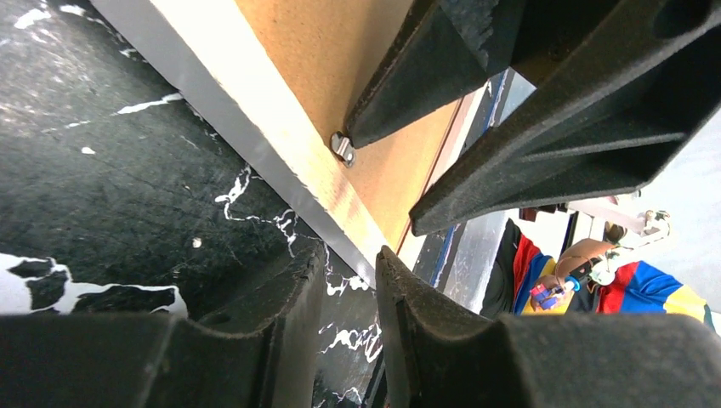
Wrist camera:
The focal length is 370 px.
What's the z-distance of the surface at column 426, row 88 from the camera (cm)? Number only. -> 13.8
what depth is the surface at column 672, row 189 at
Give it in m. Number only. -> 2.424
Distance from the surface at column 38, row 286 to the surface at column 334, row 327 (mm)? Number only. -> 146
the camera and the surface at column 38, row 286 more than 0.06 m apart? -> Yes
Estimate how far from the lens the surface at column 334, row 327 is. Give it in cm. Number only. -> 20.1
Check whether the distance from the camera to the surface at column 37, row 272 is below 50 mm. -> No
